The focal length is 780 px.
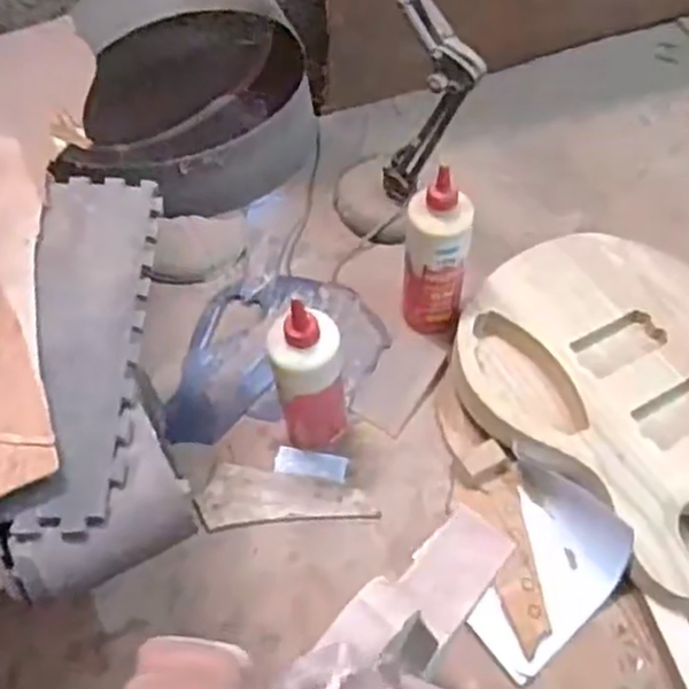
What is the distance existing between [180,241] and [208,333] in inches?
5.22

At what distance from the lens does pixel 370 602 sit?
0.397 metres

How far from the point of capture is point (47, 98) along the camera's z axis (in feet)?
2.273

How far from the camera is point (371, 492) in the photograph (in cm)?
79.4

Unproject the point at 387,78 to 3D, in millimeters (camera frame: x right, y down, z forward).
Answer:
(58, -363, 1043)

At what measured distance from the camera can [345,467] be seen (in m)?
0.812

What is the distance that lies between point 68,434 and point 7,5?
61.2cm

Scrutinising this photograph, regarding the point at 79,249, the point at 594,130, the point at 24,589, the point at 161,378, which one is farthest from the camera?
the point at 594,130

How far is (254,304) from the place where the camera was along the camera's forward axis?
907mm

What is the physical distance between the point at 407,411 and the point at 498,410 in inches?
3.86

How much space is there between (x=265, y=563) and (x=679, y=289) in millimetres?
537

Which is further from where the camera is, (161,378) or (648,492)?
(161,378)

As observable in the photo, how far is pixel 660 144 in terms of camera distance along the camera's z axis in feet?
3.428

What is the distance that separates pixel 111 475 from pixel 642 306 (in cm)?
59.9

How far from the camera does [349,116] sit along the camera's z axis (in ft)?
3.506

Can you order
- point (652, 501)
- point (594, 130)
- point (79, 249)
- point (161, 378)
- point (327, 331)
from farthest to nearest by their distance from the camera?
point (594, 130)
point (161, 378)
point (652, 501)
point (327, 331)
point (79, 249)

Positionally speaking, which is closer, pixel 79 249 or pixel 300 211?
pixel 79 249

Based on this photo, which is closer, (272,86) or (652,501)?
(652,501)

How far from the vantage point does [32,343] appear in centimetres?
56.0

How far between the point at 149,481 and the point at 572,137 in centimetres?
82.1

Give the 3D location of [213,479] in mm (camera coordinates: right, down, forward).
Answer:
(-136, 138, 807)

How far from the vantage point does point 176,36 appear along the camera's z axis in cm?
100.1

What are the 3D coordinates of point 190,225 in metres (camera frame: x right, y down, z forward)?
(-0.192, -0.148, 0.957)
